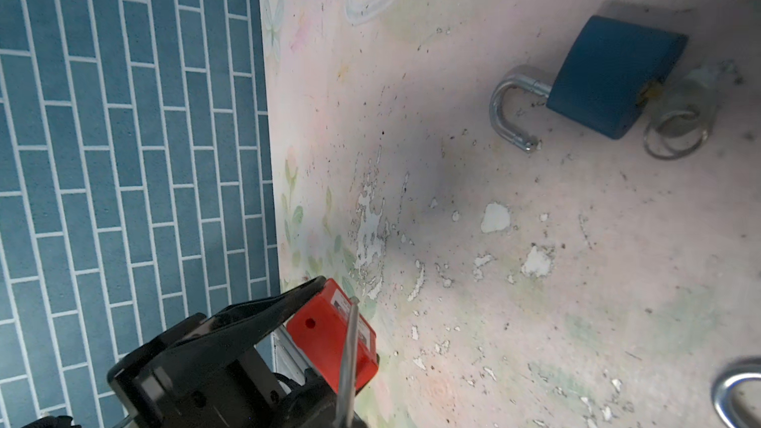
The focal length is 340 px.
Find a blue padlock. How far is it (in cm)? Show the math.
Pixel: (623, 57)
Edges: (569, 51), (625, 133)
Span in the image = √((625 − 569)² + (133 − 51)²) = 99 px
Real span ≈ 4.1 cm
Distance from the camera = focal length × real span ÷ span in the image = 340 × 4.1 ÷ 99 = 14.1 cm
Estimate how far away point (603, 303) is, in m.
0.16
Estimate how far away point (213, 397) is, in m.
0.17
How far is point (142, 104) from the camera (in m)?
0.58
